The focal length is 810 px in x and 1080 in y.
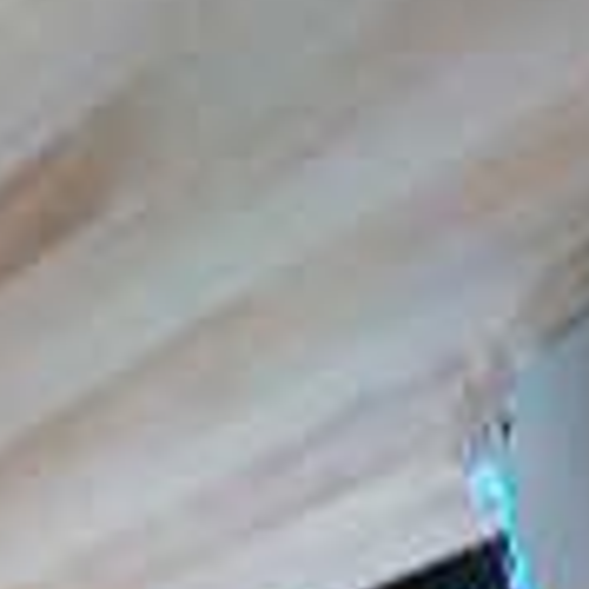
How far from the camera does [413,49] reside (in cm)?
28.3

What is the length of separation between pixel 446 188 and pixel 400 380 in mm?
97

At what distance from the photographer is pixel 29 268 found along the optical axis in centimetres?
32.3

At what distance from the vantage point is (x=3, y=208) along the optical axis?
11.90 inches

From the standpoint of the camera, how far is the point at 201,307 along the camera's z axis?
1.151ft

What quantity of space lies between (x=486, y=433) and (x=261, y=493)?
12.7 centimetres

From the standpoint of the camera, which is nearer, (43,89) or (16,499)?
(43,89)

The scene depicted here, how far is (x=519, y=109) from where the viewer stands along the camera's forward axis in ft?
1.002

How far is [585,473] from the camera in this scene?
33.8 centimetres

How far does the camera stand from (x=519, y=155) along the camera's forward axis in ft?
1.049

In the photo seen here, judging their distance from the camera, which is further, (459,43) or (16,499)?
(16,499)

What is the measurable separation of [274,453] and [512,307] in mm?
132

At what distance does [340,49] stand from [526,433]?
159 millimetres

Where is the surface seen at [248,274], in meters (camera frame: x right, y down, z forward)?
(-0.019, -0.006, 0.342)

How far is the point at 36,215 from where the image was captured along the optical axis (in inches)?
12.07

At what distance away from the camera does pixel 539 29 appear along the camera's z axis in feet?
0.934

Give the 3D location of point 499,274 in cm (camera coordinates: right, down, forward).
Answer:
(8.9, -0.7, 36.1)

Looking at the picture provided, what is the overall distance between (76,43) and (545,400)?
0.221 m

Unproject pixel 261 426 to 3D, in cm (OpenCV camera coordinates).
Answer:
(-1.7, 5.0, 40.9)

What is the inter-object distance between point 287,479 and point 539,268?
160 mm

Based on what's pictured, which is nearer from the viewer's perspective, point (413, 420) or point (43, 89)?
point (43, 89)
